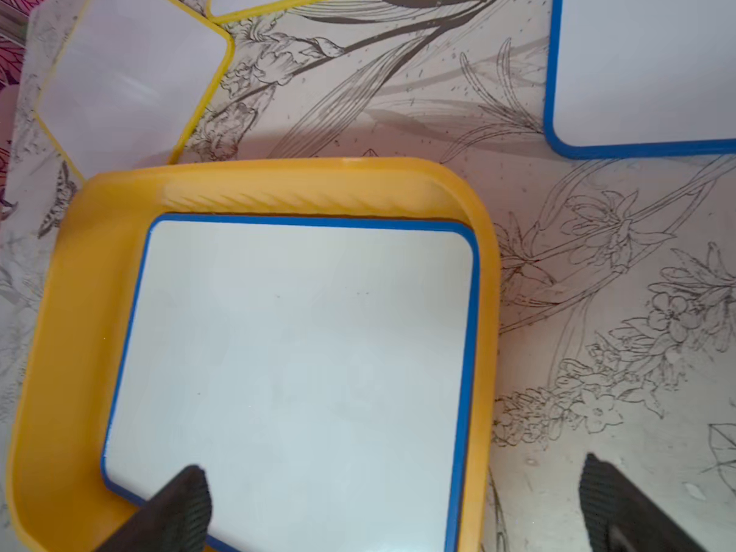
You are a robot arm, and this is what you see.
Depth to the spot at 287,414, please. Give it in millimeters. 291 millimeters or so.
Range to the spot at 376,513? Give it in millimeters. It's 253 millimeters away.
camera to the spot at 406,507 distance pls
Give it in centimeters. Somewhere near 24.3 centimeters.
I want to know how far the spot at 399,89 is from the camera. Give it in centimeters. Maybe 28.9 centimeters.
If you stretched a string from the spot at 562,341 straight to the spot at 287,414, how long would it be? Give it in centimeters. They're about 18.4 centimeters apart.
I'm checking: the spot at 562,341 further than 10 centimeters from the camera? yes
